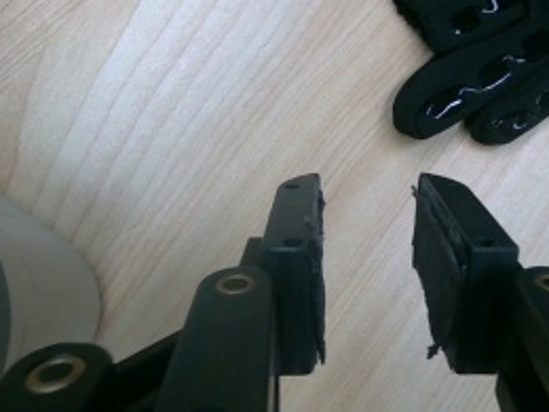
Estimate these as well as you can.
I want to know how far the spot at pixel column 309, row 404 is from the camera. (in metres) Looks like 0.171 metres.
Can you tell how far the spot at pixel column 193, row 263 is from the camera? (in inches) Close to 7.1 inches.
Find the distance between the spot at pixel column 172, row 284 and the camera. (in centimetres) Roughly 17.8 centimetres.
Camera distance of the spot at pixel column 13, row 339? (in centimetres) About 10.3 centimetres.
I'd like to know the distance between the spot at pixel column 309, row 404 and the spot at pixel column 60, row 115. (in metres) Around 0.145 metres.
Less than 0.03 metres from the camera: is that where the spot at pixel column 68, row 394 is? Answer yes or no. no
